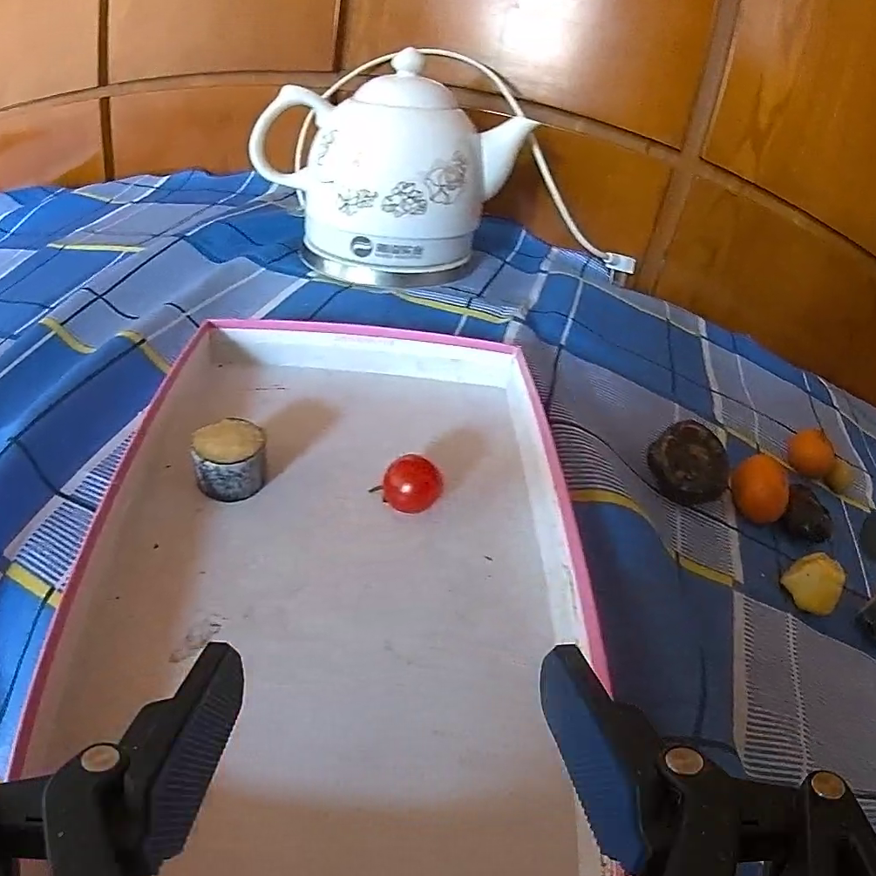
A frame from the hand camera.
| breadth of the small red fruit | 25 mm. |
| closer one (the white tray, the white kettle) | The white tray. |
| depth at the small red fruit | 229 mm. |
